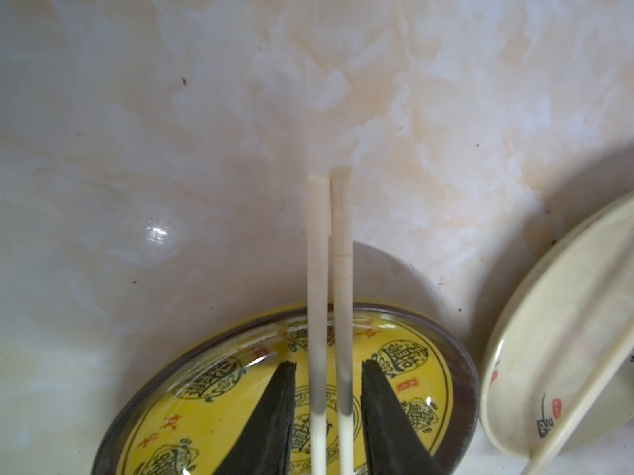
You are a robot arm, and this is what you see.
Check whether the point at [613, 377] lies at a greater depth than the point at [489, 281]. Return a boolean.
Answer:
true
Is the point at [96, 82] more distant from the camera than 2.9 centimetres? Return a boolean.
Answer:
true
Along the viewing direction, how far away is the point at [143, 127]? A rough figure will do. Say it as you would aloud.
Answer:
seven centimetres
Of the two, the point at [175, 243] and the point at [493, 244], which one is farther back?
Answer:
the point at [493, 244]
the depth at the point at [140, 147]? A rough figure will do. Say it as you would aloud.
Answer:
seven centimetres
The point at [140, 147] and the point at [489, 281]: distance? A rough figure will do. Say it as you would aloud.
Answer:
fourteen centimetres
